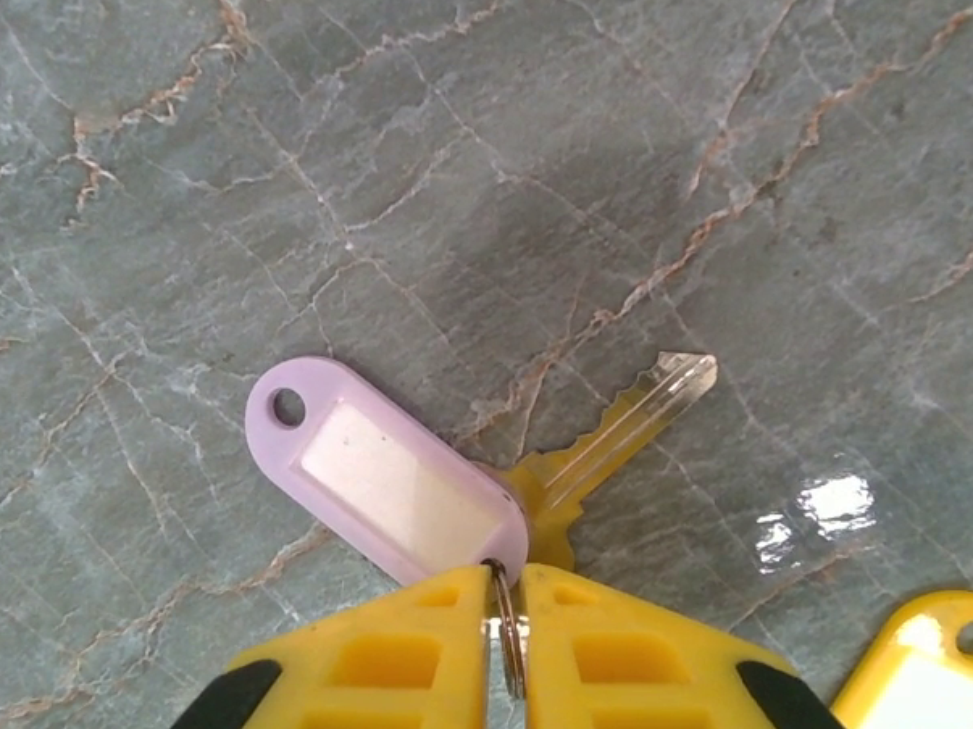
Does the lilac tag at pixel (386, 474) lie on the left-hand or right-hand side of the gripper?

left

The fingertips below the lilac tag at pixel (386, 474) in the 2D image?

yes

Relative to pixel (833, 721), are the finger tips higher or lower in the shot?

higher

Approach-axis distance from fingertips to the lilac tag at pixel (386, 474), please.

approximately 0.9cm

